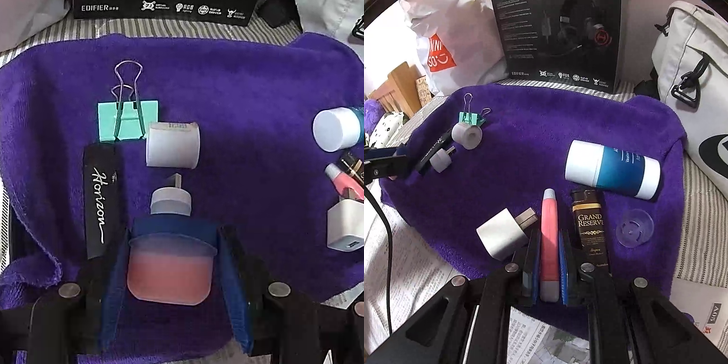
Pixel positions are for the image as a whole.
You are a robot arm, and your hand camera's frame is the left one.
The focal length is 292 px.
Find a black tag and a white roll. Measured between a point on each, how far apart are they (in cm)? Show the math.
Black tag: pixel (99, 201), depth ≈ 16.3 cm
White roll: pixel (173, 146), depth ≈ 17.6 cm
Gap across the image ≈ 5.3 cm
Depth gap = 17.6 - 16.3 = 1.3 cm
Straight-line distance = √(gap across the image² + depth gap²) = √(5.3² + 1.3²) = 5.5 cm
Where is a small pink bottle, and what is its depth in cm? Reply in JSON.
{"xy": [169, 270], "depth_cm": 10.5}
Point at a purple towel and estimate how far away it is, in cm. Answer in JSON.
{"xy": [249, 97], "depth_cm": 24.7}
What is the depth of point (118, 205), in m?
0.166
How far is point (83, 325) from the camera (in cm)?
6.8
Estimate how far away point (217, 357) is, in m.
0.140
